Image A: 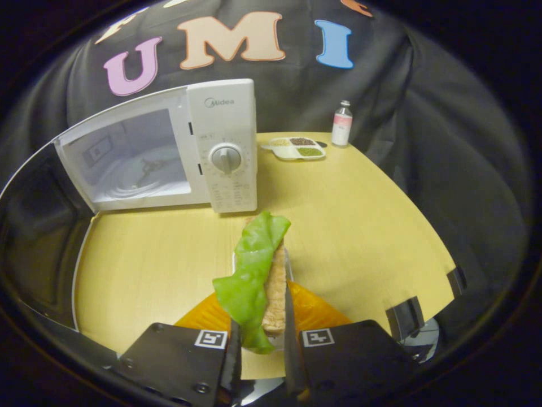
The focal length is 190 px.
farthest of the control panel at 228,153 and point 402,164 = point 402,164
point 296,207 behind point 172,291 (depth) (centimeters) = 15
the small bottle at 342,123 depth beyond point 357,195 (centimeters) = 13
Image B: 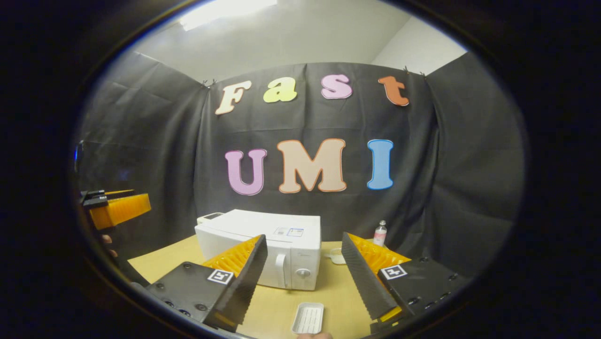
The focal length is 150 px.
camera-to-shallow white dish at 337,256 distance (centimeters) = 62
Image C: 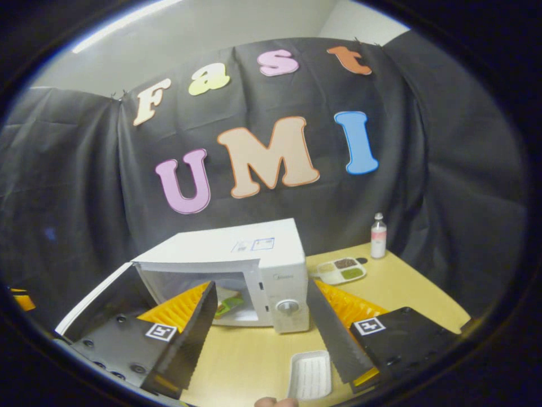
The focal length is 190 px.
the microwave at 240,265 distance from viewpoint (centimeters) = 33
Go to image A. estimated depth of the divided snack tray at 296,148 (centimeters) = 54
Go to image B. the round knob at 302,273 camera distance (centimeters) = 35
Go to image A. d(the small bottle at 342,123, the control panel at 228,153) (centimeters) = 49
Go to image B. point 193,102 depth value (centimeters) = 86
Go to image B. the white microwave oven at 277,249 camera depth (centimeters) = 36
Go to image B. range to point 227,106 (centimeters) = 88
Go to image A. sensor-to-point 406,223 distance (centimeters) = 33
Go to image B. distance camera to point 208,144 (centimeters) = 88
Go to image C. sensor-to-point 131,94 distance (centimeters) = 68
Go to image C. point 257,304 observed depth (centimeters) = 35
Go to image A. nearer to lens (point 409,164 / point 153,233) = point 153,233
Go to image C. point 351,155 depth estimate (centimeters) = 72
